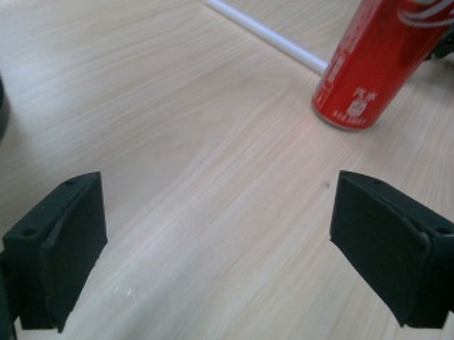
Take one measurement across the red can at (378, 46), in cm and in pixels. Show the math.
Real size ≈ 5.5 cm
Endpoints: (350, 24), (412, 73)
Size in the image = sqrt((412 - 350)^2 + (73 - 24)^2) = 79 px
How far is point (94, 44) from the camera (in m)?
0.290
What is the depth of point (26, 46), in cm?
27.6
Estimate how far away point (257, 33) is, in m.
0.338
